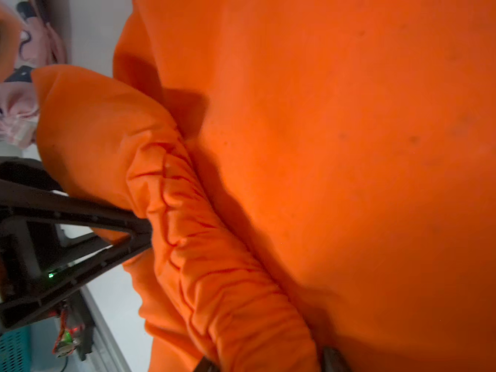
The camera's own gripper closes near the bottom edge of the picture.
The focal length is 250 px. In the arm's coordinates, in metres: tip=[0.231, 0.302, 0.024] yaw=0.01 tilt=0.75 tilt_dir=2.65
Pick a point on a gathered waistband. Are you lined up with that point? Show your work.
Gathered waistband: at (219, 276)
Going straight down, the gripper lands at: (268, 362)
Gap right in the image: about -0.018 m
Gap up in the image: about 0.030 m
Image right, in the arm's axes = (cos(yaw), sin(yaw)) = (cos(0.01), sin(0.01)) = (1.000, 0.010)
Image up, in the arm's axes = (-sin(yaw), cos(yaw)) = (-0.010, 1.000)
Move = gap right * image right + gap up * image up = -0.018 * (1.000, 0.010) + 0.030 * (-0.010, 1.000) = (-0.018, 0.030) m
Goal = tip + move = (0.231, 0.302) + (-0.018, 0.030) = (0.213, 0.332) m
Distance to move = sqrt((-0.018)^2 + 0.030^2) = 0.035 m
Lined up (within 0.02 m)? 0.035 >= 0.02, so no
